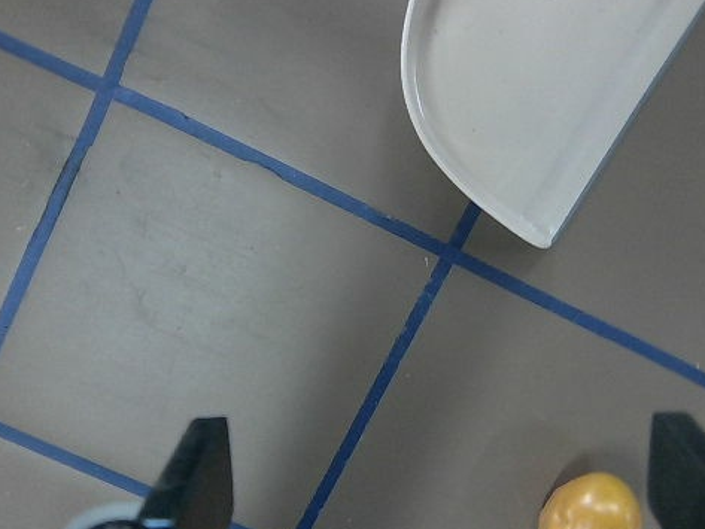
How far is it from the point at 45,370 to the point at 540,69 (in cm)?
37.4

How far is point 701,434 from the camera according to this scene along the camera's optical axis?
0.127m

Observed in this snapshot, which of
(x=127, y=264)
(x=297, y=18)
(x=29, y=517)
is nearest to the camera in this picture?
(x=297, y=18)

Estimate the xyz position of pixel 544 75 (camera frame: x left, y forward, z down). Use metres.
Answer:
(-0.121, 0.432, -0.119)

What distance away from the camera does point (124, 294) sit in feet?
1.507

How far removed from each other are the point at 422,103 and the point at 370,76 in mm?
37

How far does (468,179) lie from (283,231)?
12.4 cm

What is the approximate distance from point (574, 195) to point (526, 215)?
3.3cm

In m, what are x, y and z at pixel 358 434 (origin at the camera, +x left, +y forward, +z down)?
(-0.004, 0.480, 0.116)

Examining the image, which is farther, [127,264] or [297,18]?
[127,264]

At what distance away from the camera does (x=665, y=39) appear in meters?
0.426

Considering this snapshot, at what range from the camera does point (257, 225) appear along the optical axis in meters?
0.451

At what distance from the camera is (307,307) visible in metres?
0.462

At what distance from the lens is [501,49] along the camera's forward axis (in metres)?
0.429

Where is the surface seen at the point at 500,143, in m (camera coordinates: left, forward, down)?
(-0.094, 0.439, -0.077)

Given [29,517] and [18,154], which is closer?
[18,154]

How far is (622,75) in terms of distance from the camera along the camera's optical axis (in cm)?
43.1

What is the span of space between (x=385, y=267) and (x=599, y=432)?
0.192 metres

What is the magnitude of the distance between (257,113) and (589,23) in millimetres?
216

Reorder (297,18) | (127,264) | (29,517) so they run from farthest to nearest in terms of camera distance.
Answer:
(29,517), (127,264), (297,18)

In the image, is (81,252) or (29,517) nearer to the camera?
(81,252)

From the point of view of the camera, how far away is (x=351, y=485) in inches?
19.16

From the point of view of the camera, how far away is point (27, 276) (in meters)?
0.456
